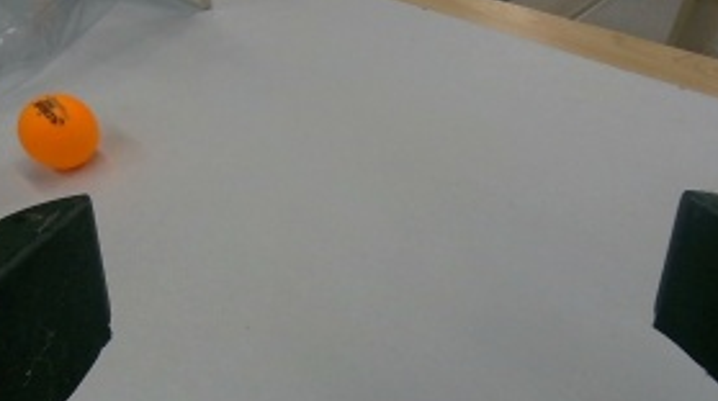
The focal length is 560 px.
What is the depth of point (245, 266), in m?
0.254
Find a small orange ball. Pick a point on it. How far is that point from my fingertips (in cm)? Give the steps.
Where the fingertips would meet: at (385, 266), depth ~ 11.2 cm
Small orange ball: at (55, 124), depth ~ 28.4 cm
Forward = object depth - fingertip depth = 28.4 - 11.2 = 17.2 cm
Right of the fingertips ~ -15.4 cm
Down from the fingertips ~ -6.0 cm
Straight-line distance = sqrt(forward**2 + right**2 + down**2) = sqrt(17.2**2 + (-15.4)**2 + (-6.0)**2) = 23.9 cm
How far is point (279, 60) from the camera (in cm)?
39.7
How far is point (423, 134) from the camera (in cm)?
32.7
